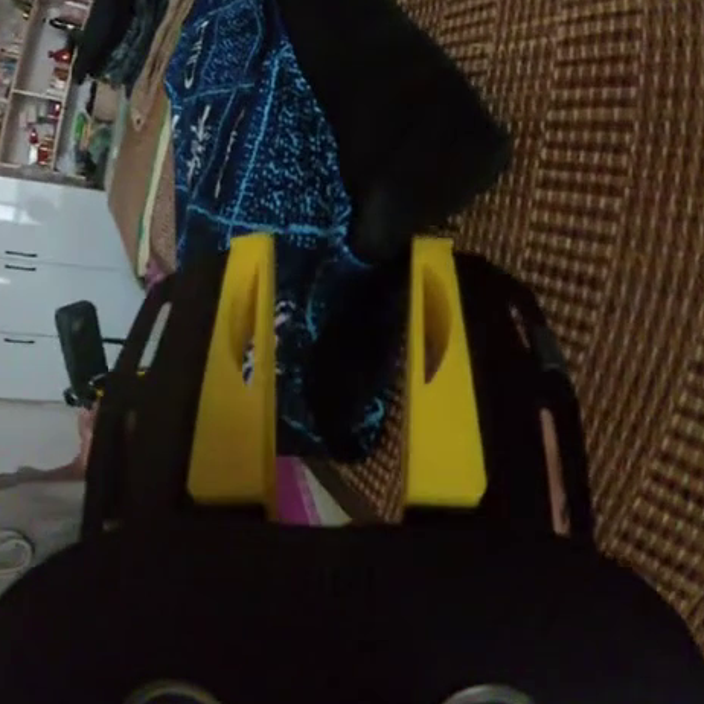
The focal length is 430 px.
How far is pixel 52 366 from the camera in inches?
115.15

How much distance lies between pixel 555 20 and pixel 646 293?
0.412 ft

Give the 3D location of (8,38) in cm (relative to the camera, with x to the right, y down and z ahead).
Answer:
(-267.5, -216.7, 204.1)

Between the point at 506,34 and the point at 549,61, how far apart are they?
0.103 feet

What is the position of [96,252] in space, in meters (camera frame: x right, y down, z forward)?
(-1.813, -0.622, 2.693)

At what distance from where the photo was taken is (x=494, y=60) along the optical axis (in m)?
0.171

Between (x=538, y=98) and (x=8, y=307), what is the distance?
355.1 cm

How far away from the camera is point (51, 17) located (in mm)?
2107

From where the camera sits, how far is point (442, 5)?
18.8cm

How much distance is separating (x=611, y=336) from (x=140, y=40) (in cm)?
107.4

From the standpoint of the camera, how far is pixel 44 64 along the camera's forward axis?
2.280m

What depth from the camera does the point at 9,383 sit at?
2.800m

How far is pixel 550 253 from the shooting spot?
0.166 meters

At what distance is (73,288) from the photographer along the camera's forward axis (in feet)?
8.983

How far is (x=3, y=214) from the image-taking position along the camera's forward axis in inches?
90.98

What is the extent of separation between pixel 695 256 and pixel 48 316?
138.26 inches

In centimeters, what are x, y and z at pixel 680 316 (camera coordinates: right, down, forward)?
(11.6, -0.6, 12.9)
